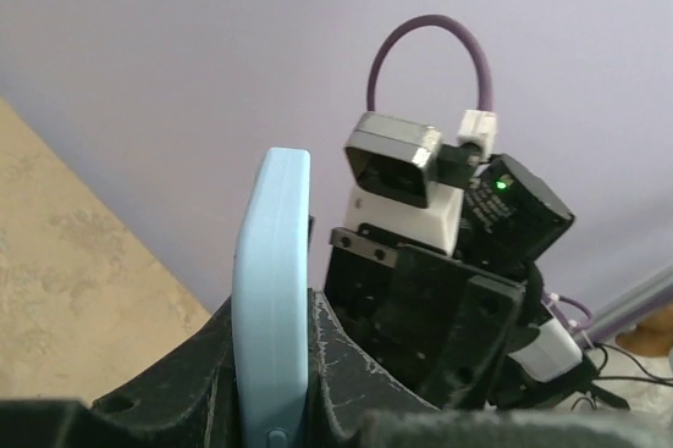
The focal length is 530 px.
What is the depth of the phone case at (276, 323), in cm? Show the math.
Actual size ≈ 1.3 cm
Edge pixels: (232, 323), (307, 324)
Apparent size = √((307 - 232)² + (324 - 323)²) = 75 px
Distance from the camera = focal length × actual size / apparent size = 530 × 1.3 / 75 = 9.2 cm
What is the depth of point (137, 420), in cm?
6.4
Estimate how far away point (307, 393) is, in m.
0.088
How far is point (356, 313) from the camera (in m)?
0.276
